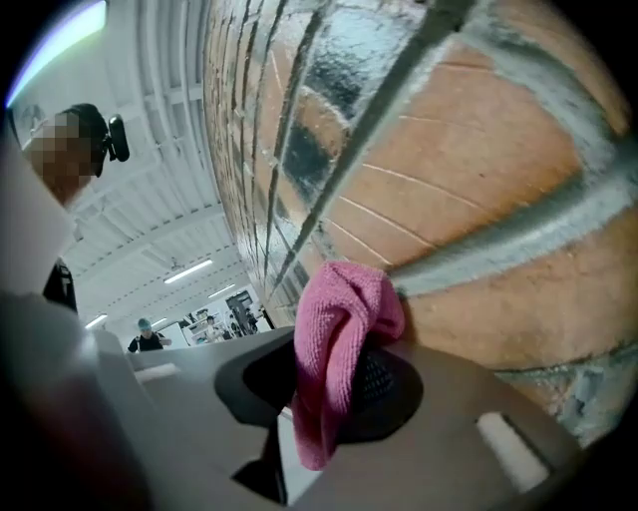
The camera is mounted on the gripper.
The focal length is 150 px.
- viewer distance to the cloth seen at (339, 309) (centimetres): 7.4
- depth diff pixel (303, 313) - pixel (355, 138) (centimetres): 2.3
- camera range to pixel (332, 253) (centimetres): 10.7
- pixel (348, 170) camera range (centimetres): 6.6
- pixel (285, 153) camera range (centimetres): 10.2
